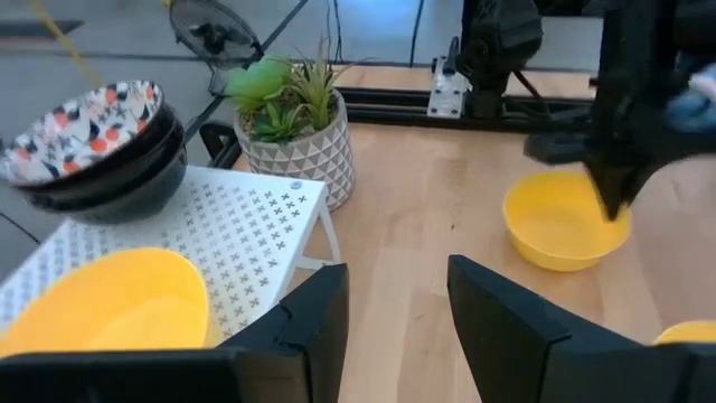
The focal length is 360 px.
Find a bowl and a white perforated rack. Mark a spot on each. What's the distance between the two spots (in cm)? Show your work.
Bowl: pixel (565, 218), depth: about 42.4 cm
White perforated rack: pixel (241, 228), depth: about 29.5 cm
Gap across the image: about 33.9 cm
Depth gap = 42.4 - 29.5 = 12.9 cm
Straight-line distance = sqrt(gap across the image^2 + depth gap^2) = sqrt(33.9^2 + 12.9^2) = 36.3 cm
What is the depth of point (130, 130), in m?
0.31
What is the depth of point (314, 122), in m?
0.39
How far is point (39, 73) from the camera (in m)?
2.66
